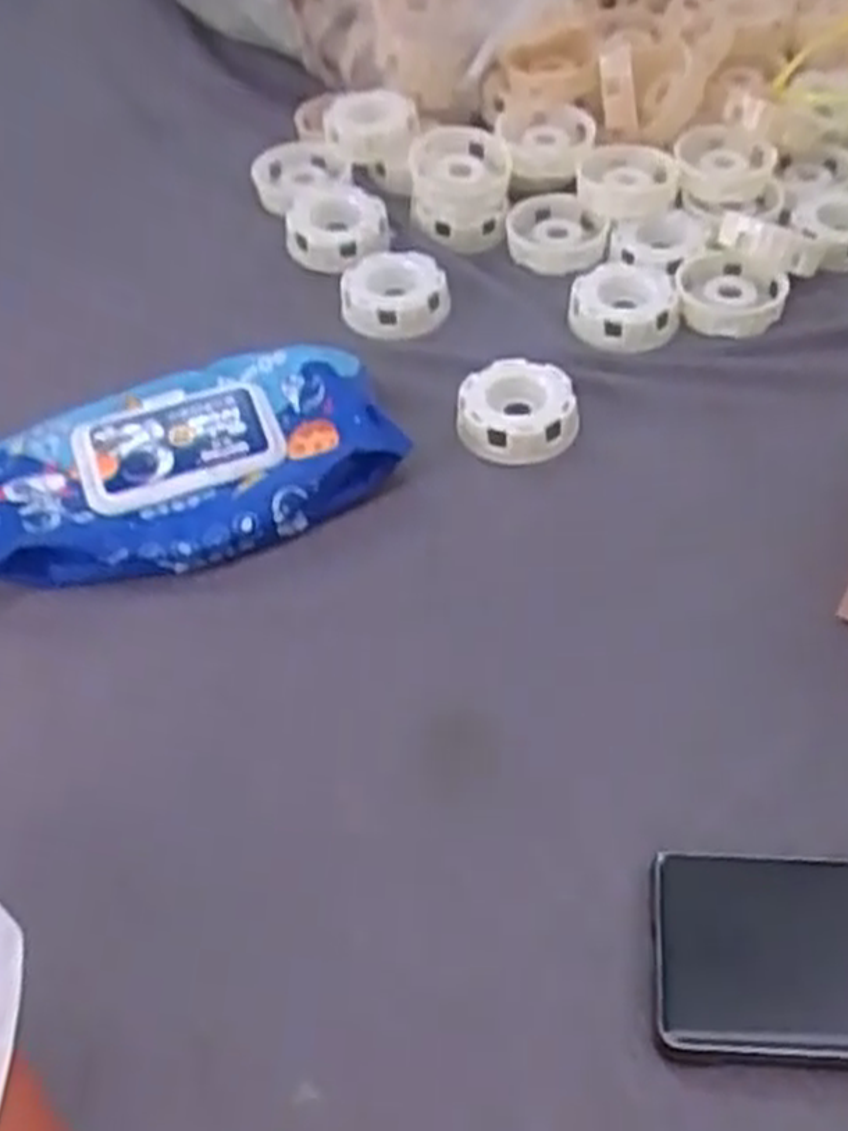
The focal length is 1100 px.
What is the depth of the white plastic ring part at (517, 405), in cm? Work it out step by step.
Opposite edges: (456, 411), (578, 411)
Real size ~ 6.4 cm
Size in the image = 578 - 456 = 122 px
Depth = focal length * real size / size in the image = 1100 * 6.4 / 122 = 57.7 cm
